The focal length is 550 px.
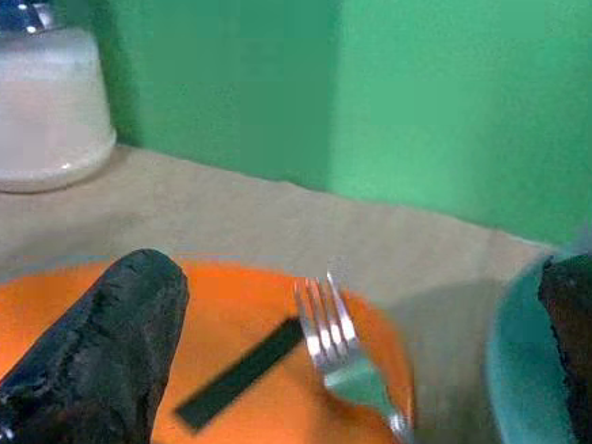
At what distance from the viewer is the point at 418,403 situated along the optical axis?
0.246 m

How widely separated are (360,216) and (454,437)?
0.178 meters

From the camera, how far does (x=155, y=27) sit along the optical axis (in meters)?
0.403

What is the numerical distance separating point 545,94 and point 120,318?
0.995 ft

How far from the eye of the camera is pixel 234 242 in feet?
1.172

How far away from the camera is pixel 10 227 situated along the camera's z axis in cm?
37.5

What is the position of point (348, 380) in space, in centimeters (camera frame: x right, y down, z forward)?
(2.2, 6.9, 23.7)

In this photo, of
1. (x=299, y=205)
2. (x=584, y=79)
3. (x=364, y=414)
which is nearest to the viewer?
(x=364, y=414)

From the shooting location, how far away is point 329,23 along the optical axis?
348 mm

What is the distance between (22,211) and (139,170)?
0.285ft

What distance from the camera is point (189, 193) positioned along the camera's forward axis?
40.9 centimetres

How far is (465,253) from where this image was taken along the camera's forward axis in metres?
0.345

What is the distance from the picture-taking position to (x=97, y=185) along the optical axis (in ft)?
1.373

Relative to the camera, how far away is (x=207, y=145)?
17.12 inches

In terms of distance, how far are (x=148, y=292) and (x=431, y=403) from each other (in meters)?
0.193

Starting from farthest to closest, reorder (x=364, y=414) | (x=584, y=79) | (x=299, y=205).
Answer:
1. (x=299, y=205)
2. (x=584, y=79)
3. (x=364, y=414)

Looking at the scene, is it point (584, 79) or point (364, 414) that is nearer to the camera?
point (364, 414)

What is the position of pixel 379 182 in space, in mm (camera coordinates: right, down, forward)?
(58, -27, 387)

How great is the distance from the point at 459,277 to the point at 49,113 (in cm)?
28.8

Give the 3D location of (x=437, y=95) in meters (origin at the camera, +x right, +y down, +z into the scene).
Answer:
(0.088, -0.078, 0.341)

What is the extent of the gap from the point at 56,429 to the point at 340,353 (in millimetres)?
199
